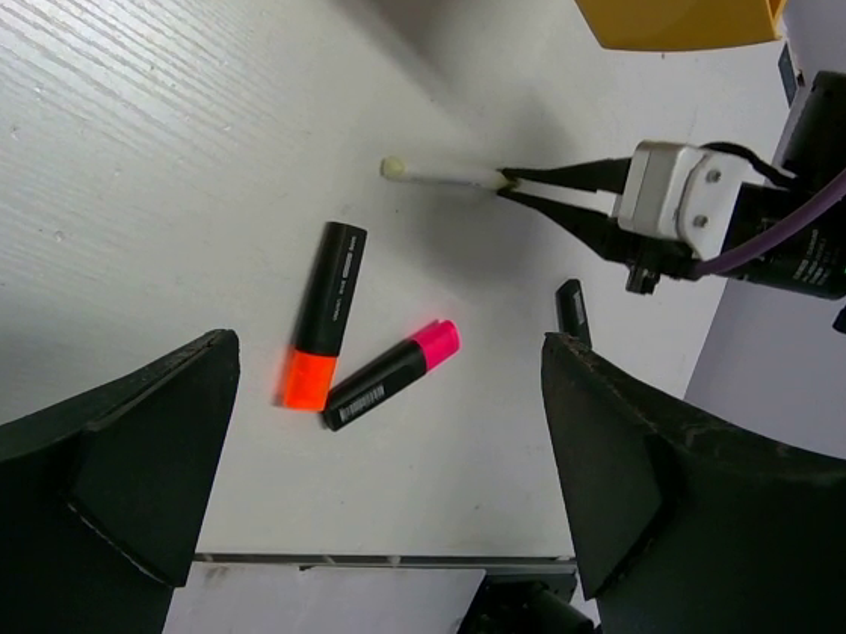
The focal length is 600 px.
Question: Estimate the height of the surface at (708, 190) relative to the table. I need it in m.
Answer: 0.167 metres

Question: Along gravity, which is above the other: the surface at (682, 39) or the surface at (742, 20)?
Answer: The surface at (742, 20)

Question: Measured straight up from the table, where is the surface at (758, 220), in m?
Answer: 0.165 metres

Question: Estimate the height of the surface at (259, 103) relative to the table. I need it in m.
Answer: 0.000 metres

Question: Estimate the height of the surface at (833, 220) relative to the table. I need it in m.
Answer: 0.194 metres

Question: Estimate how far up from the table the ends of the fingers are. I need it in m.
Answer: 0.160 metres

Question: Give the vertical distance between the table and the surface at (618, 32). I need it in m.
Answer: 0.112 metres

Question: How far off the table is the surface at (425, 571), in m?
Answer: 0.000 metres

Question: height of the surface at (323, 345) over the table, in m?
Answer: 0.015 metres

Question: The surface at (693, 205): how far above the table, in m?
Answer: 0.164 metres

